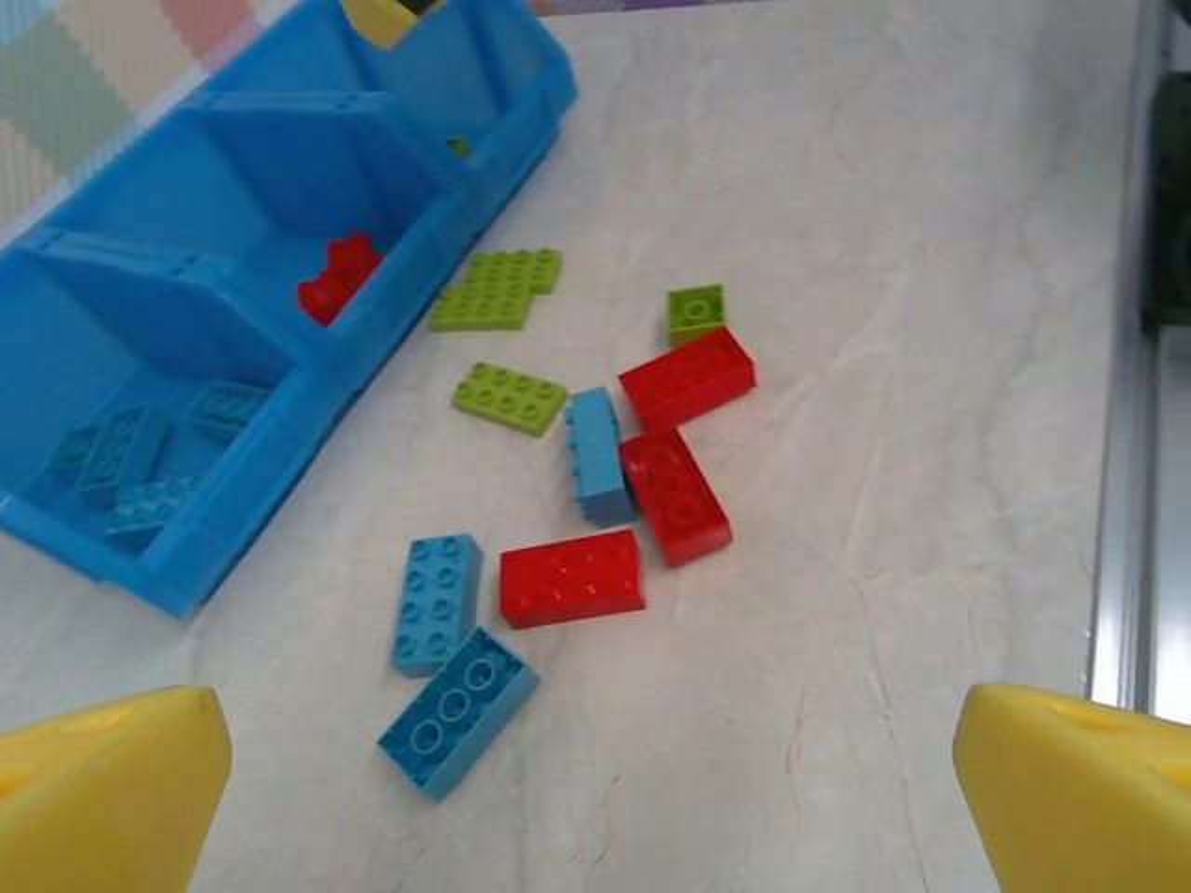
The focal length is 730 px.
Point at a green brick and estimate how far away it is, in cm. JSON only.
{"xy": [508, 397], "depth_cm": 40.8}
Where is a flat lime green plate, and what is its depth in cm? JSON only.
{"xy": [495, 289], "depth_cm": 46.9}
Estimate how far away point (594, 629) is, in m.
0.328
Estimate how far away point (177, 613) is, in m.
0.363
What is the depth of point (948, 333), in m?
0.373
